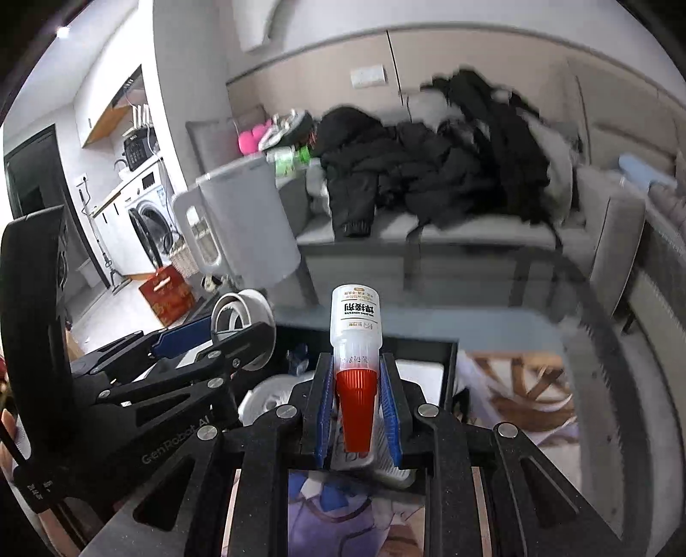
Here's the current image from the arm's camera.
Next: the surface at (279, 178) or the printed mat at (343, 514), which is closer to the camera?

the printed mat at (343, 514)

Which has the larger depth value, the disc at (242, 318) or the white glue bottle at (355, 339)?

the disc

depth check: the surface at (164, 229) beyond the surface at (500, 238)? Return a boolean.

true

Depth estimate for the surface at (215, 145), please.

106.1 cm

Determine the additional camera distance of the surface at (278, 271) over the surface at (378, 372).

35.1 cm

